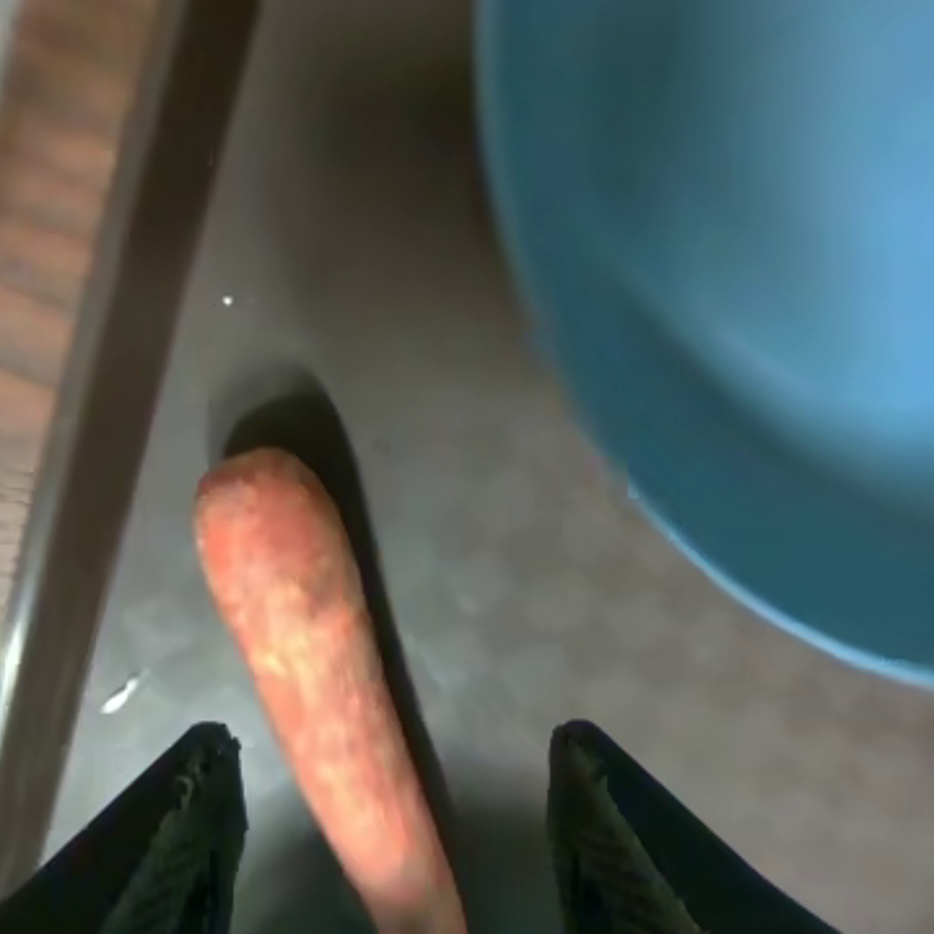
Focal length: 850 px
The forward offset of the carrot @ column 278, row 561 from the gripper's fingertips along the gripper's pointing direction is 0.05 meters.
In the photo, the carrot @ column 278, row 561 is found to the left of the gripper.
